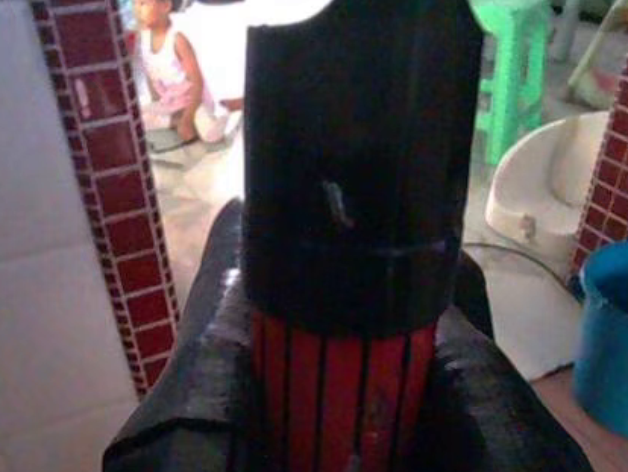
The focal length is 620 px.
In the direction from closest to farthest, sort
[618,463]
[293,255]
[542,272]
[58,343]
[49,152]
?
[293,255] → [49,152] → [58,343] → [618,463] → [542,272]

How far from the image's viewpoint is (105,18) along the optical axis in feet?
1.708

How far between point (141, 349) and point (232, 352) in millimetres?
668

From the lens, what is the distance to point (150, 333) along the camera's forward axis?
69.1cm

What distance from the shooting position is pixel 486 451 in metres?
0.059

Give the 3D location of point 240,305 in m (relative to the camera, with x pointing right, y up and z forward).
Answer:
(-0.009, -0.009, 0.075)

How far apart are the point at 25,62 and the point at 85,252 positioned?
19.2cm

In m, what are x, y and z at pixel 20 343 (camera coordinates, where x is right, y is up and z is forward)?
(-0.314, -0.115, 0.637)

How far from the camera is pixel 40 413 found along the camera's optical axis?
2.268 feet

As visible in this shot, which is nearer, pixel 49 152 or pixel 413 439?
pixel 413 439

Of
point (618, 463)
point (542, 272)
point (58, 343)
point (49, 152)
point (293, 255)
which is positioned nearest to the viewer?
point (293, 255)

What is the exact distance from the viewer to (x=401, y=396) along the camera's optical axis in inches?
2.56

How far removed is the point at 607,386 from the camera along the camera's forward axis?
97.7 cm

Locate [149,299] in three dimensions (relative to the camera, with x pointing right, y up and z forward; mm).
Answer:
(-182, -71, 670)

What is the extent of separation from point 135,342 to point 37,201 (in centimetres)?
20.3

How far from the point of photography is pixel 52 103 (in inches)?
21.04

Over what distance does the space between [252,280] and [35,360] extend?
67.3 centimetres

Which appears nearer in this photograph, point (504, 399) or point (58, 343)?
point (504, 399)

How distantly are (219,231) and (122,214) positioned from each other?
1.789ft

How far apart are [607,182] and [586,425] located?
447 mm

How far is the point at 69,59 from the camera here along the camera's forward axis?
523mm

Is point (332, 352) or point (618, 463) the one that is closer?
point (332, 352)

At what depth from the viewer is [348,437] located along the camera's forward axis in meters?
0.065
